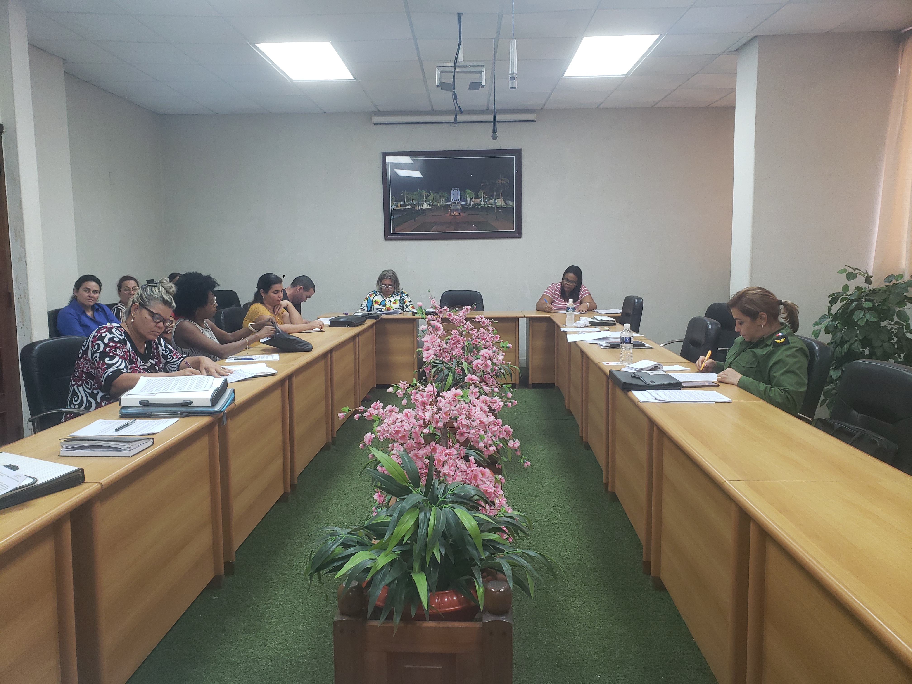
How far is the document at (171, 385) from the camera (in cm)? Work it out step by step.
Edge pixels: (135, 385), (219, 383)
Real size ≈ 33.5 cm
Size in the image = sqrt((219 - 135)^2 + (385 - 383)^2) = 84 px
Focal length ≈ 690 px
Depth = focal length * real size / size in the image = 690 * 33.5 / 84 = 275.2 cm
